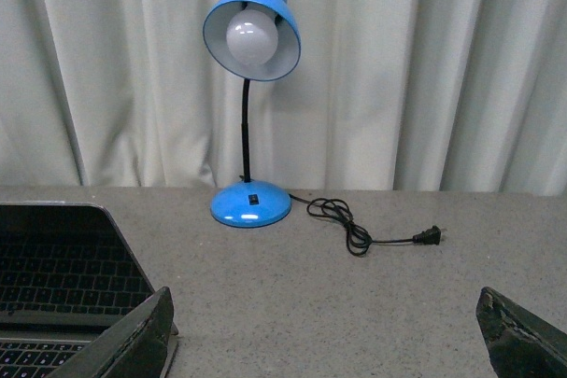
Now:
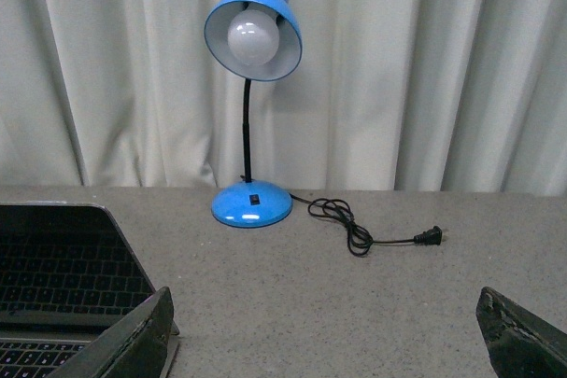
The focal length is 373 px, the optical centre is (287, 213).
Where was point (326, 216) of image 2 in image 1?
[325, 215]
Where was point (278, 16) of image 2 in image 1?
[277, 16]
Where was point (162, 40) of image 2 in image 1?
[160, 40]
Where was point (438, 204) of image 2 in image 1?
[437, 204]
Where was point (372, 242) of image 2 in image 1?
[371, 241]
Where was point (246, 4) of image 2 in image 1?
[244, 4]
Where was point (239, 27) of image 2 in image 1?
[238, 27]
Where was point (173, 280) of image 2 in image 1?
[172, 280]
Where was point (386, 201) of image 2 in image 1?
[385, 200]
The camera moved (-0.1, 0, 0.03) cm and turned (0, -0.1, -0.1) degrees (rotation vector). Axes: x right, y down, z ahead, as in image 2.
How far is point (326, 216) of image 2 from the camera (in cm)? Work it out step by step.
Same point in image 1: (325, 215)
Lens distortion: small
Without the rotation = (325, 215) rotated by (0, 0.1, 0.1) degrees = (326, 215)
Parallax in y = 215 - 216 = -1 px, too small to triangulate
Depth ≈ 60.4 cm
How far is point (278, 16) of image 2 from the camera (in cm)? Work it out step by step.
Same point in image 1: (277, 16)
Lens distortion: small
Without the rotation = (277, 16) rotated by (0, 0.1, 0.1) degrees = (278, 16)
Parallax in x = 278 - 278 = 0 px, too small to triangulate
Depth ≈ 40.4 cm
